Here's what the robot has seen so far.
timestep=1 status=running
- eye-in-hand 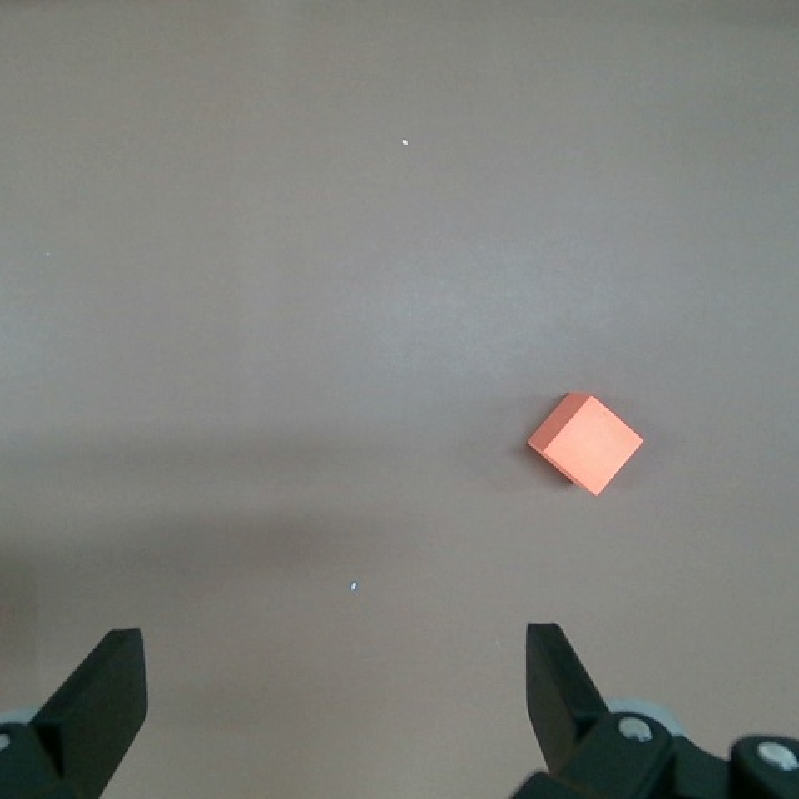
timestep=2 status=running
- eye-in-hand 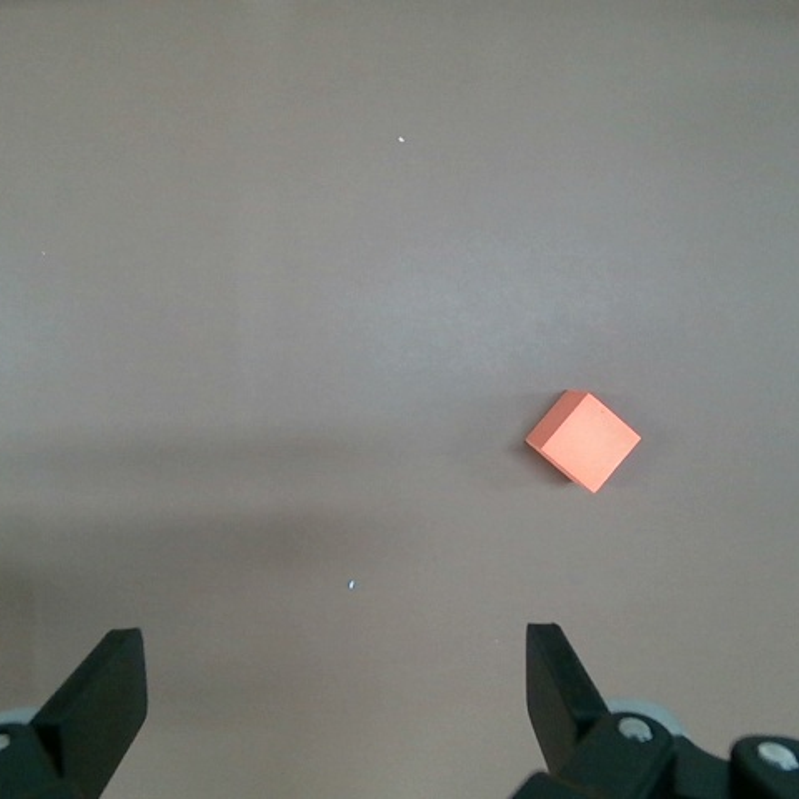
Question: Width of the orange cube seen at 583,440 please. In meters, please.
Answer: 0.077

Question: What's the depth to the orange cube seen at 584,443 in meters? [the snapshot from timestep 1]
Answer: 0.531

